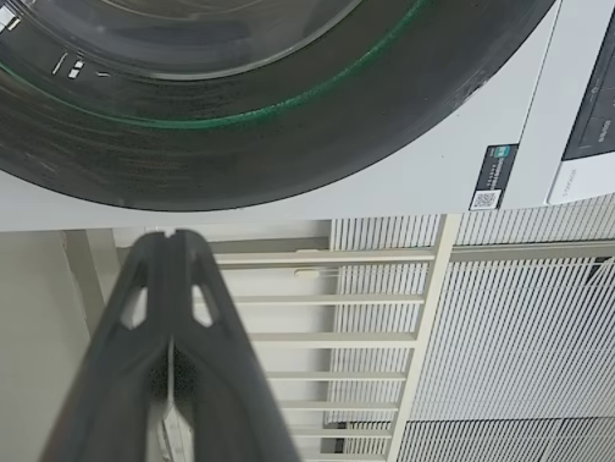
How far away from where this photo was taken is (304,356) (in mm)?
1927

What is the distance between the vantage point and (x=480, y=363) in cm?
197.2

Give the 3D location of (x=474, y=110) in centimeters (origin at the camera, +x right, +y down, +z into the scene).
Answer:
(11.7, -8.8, 45.5)

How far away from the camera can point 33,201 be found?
465 millimetres

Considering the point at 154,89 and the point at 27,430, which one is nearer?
the point at 154,89

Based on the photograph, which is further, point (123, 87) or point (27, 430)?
point (27, 430)

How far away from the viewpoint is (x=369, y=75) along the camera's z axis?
15.20 inches

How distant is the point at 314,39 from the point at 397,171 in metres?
0.14

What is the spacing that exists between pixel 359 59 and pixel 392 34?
0.95 inches

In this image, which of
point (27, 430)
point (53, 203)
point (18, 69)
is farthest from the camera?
point (27, 430)

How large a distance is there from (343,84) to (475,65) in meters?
0.08

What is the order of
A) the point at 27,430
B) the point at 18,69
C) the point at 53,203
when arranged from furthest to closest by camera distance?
the point at 27,430, the point at 53,203, the point at 18,69

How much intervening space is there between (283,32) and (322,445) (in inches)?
79.63

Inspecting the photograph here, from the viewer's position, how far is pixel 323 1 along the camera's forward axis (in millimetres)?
380

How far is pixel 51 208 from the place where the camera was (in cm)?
47.3

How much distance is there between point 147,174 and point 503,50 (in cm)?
23.7

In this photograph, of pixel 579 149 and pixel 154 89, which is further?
pixel 579 149

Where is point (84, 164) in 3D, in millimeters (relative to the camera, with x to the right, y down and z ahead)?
(-153, -44, 392)

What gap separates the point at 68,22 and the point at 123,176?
11.5cm

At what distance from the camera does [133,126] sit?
1.271ft

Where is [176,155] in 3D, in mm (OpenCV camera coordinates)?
(-89, -51, 401)

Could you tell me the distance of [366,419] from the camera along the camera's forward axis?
2160 mm

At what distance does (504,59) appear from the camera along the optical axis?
37.7 centimetres
